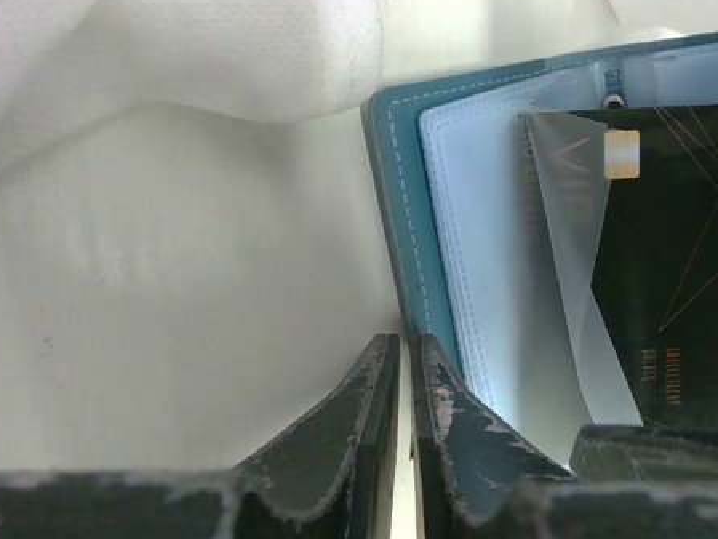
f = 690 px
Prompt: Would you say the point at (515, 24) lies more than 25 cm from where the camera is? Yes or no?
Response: no

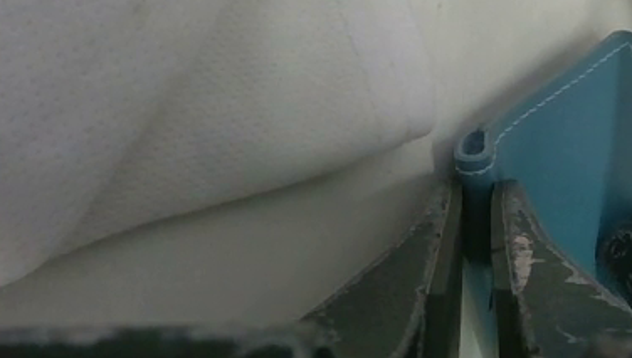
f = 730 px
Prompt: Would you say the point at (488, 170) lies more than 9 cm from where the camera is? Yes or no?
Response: yes

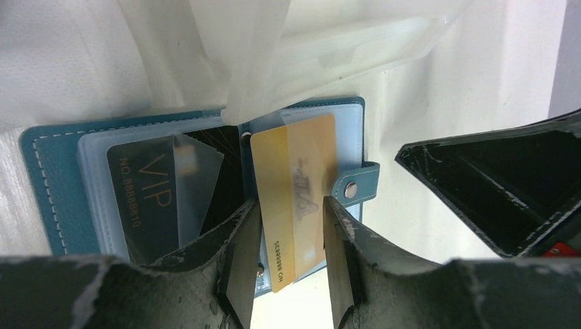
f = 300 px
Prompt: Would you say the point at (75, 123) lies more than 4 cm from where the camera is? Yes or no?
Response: yes

